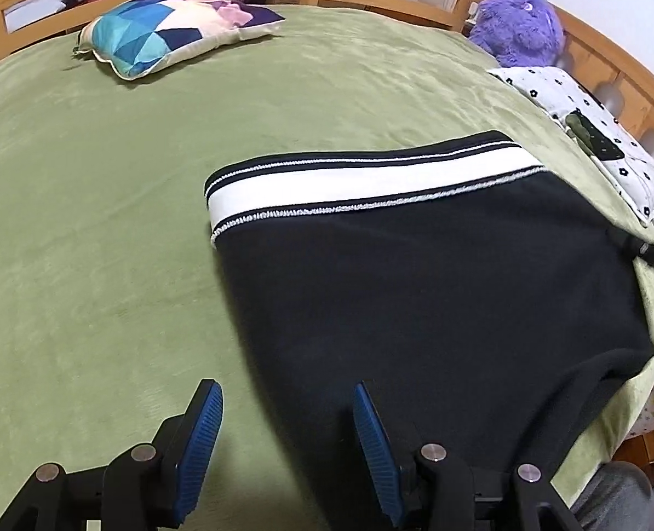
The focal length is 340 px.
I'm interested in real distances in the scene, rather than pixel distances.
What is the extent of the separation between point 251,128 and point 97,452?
13.65 inches

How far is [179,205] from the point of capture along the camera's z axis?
26.9 cm

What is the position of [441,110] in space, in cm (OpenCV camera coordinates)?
(19.7, -26.4, 50.5)

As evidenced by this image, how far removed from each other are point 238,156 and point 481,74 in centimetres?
85.3

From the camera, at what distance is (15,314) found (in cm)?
17.6

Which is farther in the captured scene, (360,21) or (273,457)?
(360,21)

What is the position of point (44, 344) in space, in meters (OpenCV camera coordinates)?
(-0.197, 0.050, 0.171)

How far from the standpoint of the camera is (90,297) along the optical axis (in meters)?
0.20

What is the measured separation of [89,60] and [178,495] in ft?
2.50

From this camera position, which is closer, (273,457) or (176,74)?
(273,457)

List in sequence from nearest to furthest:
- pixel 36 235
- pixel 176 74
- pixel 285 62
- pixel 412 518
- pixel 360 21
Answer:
1. pixel 412 518
2. pixel 36 235
3. pixel 176 74
4. pixel 285 62
5. pixel 360 21

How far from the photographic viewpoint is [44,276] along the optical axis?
7.92 inches

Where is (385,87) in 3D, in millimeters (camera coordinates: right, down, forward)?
(106, -302, 511)

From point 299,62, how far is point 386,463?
0.60 m

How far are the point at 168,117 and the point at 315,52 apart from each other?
0.36m

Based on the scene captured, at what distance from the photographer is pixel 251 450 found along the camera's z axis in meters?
0.17

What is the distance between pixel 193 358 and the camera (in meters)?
0.19

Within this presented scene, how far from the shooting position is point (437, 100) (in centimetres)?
52.8

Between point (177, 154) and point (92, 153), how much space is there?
0.11m

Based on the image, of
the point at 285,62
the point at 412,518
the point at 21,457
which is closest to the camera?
the point at 412,518

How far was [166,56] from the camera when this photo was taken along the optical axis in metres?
0.40

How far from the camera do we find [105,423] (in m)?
0.15
